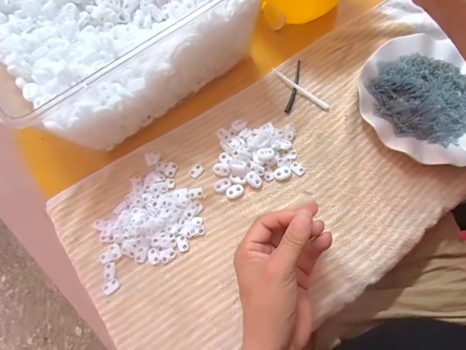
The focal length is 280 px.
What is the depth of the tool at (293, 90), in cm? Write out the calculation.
Opposite edges: (300, 60), (286, 114)
Actual size parallel to the image plane ~ 7.7 cm
Size in pixels = sqrt((300 - 286)**2 + (114 - 60)**2) = 56 px
Depth = focal length * actual size / size in pixels = 280 * 7.7 / 56 = 38.5 cm
